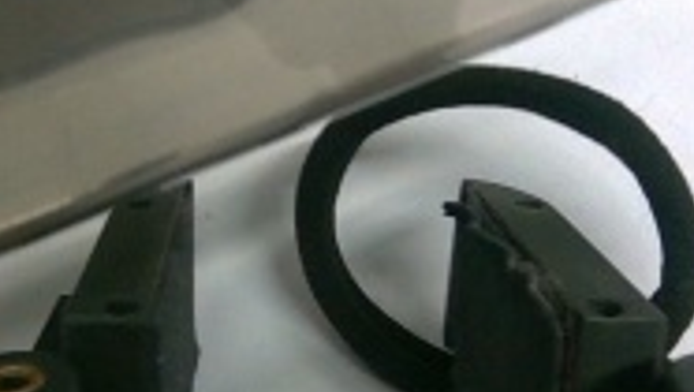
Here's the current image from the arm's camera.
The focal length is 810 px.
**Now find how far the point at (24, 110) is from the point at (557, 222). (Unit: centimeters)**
8.4 cm

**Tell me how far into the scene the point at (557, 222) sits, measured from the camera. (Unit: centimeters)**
8.9 cm

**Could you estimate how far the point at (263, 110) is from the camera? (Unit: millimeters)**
131 mm

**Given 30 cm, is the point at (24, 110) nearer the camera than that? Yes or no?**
Yes

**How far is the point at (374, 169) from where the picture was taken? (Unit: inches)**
5.0 in

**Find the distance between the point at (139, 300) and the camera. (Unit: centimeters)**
7.4 cm

